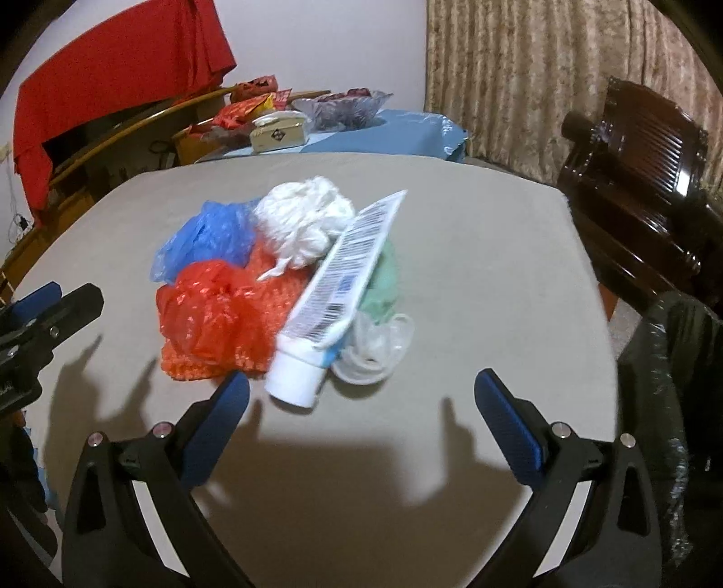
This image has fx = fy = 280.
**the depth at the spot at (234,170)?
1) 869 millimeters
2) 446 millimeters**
2

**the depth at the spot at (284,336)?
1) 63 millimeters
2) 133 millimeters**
2

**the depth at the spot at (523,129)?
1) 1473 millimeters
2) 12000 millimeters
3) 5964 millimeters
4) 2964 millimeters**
1

